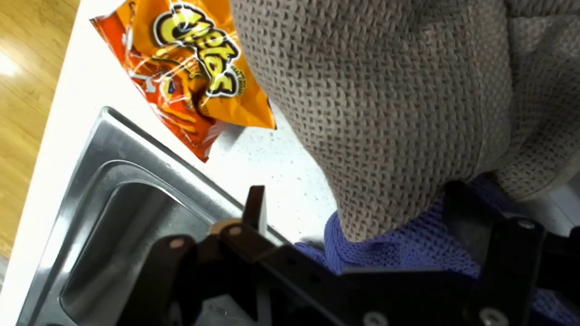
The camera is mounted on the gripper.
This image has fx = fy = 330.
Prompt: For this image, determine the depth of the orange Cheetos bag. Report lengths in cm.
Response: About 18.8 cm.

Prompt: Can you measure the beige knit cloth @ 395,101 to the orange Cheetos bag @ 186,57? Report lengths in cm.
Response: About 12.0 cm.

